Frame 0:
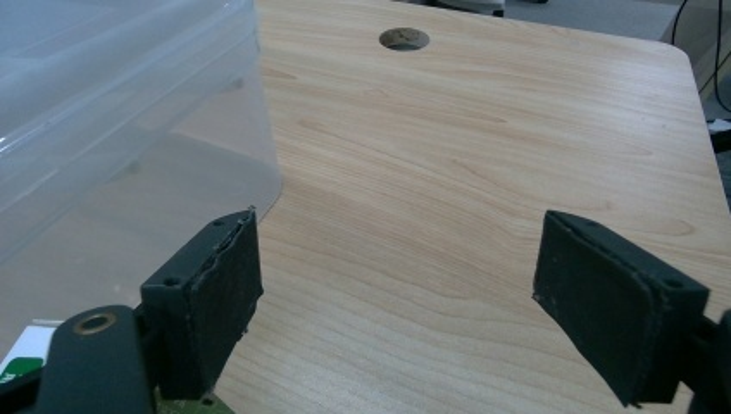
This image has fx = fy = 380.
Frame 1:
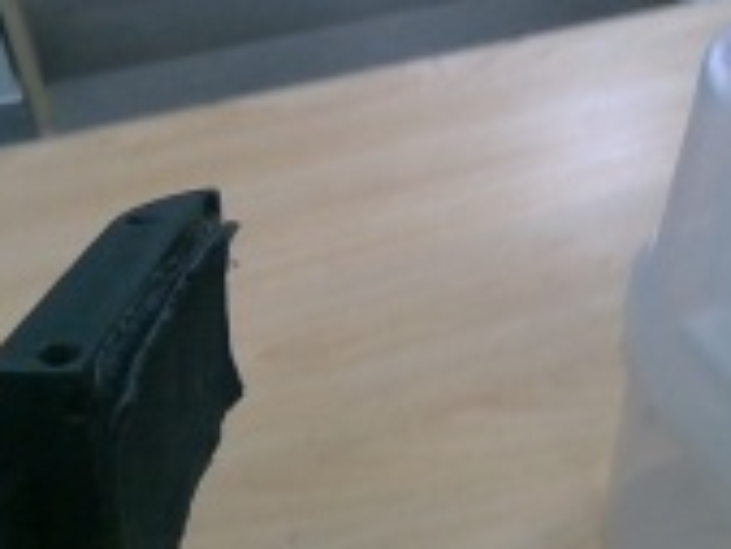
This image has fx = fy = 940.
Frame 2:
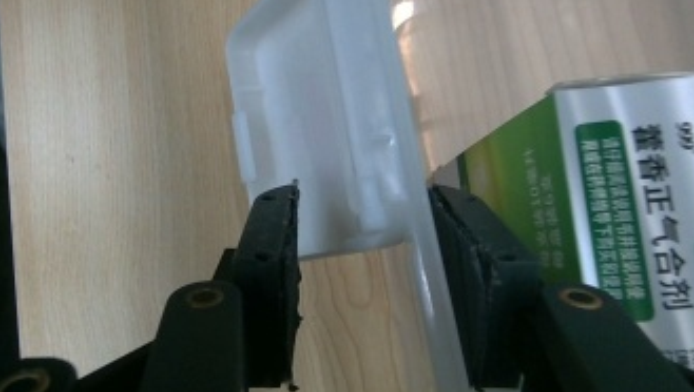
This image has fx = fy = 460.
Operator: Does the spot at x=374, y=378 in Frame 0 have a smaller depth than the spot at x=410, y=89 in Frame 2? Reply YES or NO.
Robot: YES.
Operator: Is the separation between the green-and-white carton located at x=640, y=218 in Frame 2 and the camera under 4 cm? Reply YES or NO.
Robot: NO.
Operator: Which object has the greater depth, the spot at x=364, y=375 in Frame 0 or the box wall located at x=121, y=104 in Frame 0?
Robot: The spot at x=364, y=375 in Frame 0.
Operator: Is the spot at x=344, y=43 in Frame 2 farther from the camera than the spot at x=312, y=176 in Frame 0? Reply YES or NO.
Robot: NO.
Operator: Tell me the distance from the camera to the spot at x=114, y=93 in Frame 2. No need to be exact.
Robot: 18 cm.
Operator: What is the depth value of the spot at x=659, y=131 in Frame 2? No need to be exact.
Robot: 9 cm.
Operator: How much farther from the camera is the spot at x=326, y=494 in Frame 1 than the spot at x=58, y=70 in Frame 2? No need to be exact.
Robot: 15 cm.
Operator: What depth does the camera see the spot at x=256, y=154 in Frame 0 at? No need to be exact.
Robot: 20 cm.
